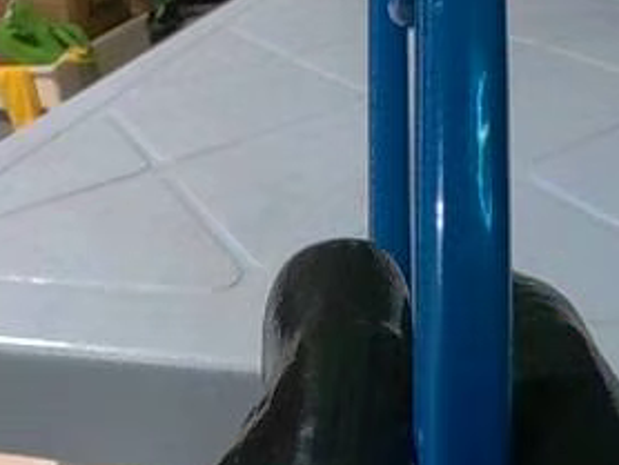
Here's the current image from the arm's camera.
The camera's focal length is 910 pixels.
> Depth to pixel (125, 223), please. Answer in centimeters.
Roughly 34.3cm from the viewpoint.
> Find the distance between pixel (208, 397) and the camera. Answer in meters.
Roughly 0.256m.
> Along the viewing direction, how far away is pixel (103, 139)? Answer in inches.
Roughly 17.2in.
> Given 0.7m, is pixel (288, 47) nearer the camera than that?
Yes
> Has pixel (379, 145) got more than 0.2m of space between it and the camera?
No
